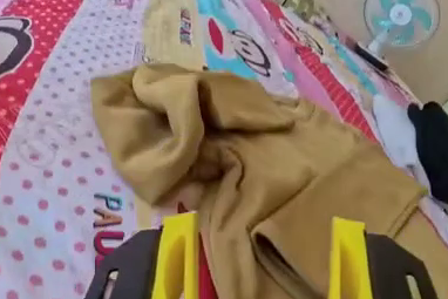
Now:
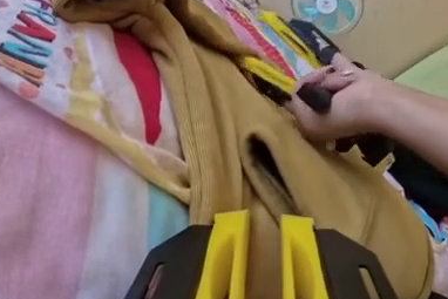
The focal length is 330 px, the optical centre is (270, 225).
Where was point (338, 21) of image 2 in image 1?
[415, 32]
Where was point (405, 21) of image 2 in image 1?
out of view
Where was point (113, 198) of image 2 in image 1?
out of view
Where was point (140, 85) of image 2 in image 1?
out of view
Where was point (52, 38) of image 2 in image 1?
out of view
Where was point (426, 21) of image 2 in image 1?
out of view
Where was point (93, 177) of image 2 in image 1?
out of view
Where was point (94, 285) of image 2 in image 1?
out of view
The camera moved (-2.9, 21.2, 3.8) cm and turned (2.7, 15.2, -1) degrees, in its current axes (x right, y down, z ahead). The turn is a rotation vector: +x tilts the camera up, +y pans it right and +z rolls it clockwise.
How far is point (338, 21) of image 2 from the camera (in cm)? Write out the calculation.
In image 1: (415, 32)
Lens distortion: too large to triangulate
Estimated depth ~ 161.1 cm
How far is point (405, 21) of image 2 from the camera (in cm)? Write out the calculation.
In image 1: out of view, so can't triangulate
Estimated depth ~ 201.3 cm
